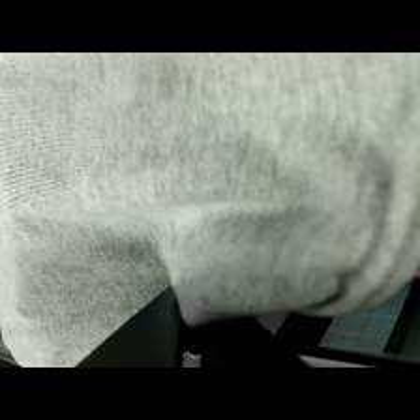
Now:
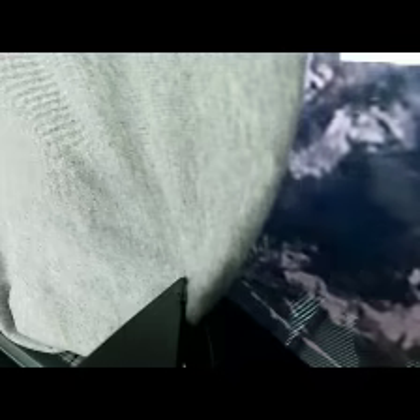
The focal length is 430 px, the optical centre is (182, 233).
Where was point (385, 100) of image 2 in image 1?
out of view
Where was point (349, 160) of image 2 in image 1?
out of view
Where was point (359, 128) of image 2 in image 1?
out of view
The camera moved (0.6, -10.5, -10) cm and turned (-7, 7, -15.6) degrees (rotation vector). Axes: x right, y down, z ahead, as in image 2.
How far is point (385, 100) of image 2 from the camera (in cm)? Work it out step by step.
In image 1: out of view, so can't triangulate
Estimated depth ≈ 12.1 cm
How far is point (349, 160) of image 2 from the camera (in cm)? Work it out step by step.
In image 1: out of view, so can't triangulate
Estimated depth ≈ 13.4 cm
